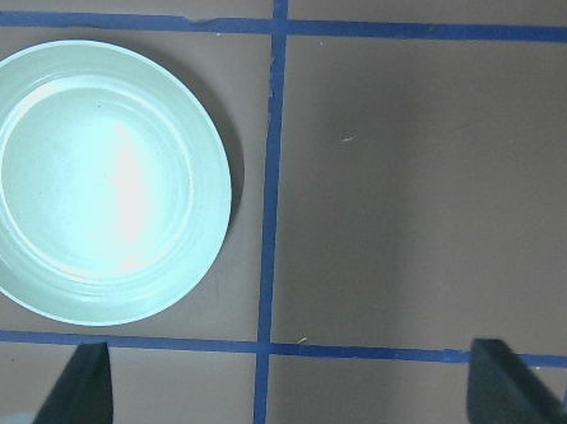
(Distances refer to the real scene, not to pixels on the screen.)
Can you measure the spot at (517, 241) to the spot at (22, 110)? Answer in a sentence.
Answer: The Euclidean distance from the spot at (517, 241) to the spot at (22, 110) measures 35.7 cm.
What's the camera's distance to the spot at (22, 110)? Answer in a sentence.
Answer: Looking through the camera, the spot at (22, 110) is about 39.2 cm away.
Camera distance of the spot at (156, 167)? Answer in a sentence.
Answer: The range from the camera to the spot at (156, 167) is 40.8 cm.
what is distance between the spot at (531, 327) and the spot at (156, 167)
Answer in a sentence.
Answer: distance from the spot at (531, 327) to the spot at (156, 167) is roughly 30.0 cm
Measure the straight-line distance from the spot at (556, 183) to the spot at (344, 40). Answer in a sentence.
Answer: As the crow flies, the spot at (556, 183) to the spot at (344, 40) is 17.8 cm.
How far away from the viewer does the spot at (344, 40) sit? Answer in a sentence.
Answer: The distance between the lens and the spot at (344, 40) is 39.5 cm.
